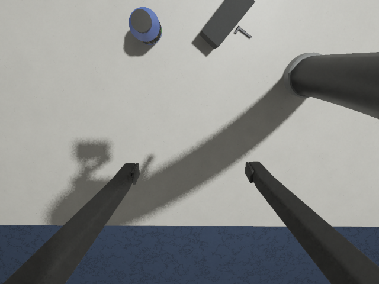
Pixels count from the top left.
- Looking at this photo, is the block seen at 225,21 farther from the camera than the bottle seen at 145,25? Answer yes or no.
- Yes
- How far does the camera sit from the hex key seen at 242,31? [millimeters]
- About 402 millimeters
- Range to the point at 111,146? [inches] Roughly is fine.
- About 19 inches
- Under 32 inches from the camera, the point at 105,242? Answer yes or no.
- No
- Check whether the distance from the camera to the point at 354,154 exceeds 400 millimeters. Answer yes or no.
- Yes
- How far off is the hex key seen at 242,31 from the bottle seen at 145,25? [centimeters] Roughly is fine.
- About 20 centimeters
